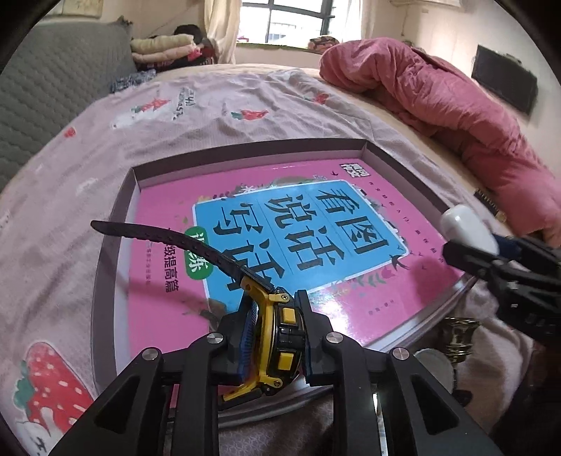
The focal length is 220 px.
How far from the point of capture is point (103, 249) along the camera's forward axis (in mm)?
111

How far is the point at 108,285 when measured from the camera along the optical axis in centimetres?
10.6

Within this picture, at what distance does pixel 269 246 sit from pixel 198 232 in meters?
0.057

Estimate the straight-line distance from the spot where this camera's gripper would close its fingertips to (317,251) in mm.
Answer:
51

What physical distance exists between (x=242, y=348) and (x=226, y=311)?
56 millimetres

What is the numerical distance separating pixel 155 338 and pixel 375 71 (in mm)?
909

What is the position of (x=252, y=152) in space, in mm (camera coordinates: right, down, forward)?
(-28, -97, 225)

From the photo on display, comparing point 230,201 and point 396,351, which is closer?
point 396,351

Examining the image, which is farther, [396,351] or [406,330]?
[406,330]

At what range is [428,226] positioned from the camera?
0.192 m

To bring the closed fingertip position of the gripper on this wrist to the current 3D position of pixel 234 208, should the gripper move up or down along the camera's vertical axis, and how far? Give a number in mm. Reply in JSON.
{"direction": "up", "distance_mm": 63}

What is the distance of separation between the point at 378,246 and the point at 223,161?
0.177 metres

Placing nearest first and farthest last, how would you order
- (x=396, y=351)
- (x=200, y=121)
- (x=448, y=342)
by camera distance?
1. (x=396, y=351)
2. (x=448, y=342)
3. (x=200, y=121)

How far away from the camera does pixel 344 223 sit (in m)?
0.184

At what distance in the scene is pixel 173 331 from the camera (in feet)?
0.364

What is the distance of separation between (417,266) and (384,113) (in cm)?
67.4

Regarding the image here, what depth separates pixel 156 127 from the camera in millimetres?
301

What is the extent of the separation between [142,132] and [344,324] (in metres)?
0.407

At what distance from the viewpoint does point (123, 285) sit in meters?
0.121

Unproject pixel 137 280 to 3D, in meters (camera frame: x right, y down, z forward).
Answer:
(-0.099, 0.028, 0.129)

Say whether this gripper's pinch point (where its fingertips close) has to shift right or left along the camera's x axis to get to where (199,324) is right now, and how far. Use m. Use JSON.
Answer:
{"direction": "left", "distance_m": 0.046}

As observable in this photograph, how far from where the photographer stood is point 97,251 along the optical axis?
139mm

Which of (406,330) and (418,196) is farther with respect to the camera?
(418,196)

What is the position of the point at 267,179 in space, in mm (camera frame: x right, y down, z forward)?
(-10, -64, 220)

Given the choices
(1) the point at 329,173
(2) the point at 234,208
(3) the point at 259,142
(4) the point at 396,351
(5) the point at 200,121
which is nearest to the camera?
(4) the point at 396,351

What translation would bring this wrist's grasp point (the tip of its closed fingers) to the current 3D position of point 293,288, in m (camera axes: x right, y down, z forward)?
(0.011, -0.004, 0.008)

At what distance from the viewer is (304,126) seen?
0.348 m
